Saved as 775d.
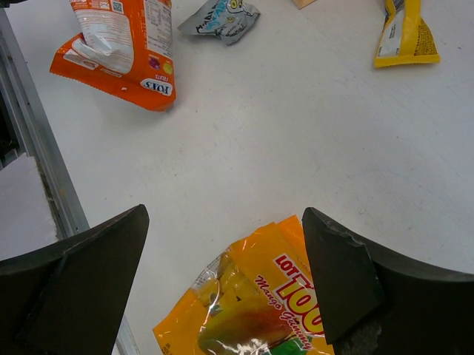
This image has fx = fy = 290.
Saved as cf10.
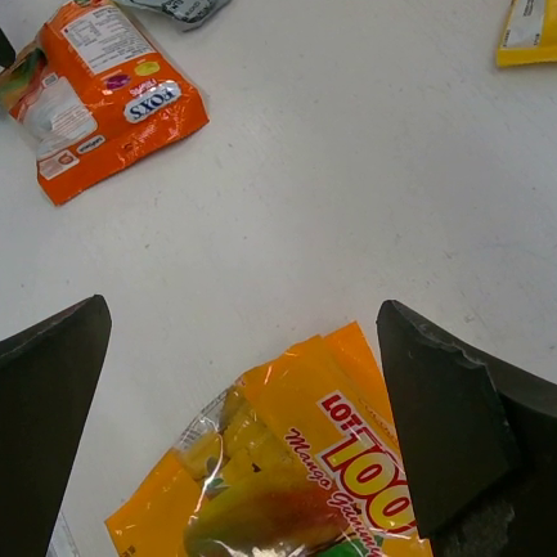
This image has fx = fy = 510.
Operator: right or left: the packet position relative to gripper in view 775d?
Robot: Left
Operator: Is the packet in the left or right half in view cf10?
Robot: Left
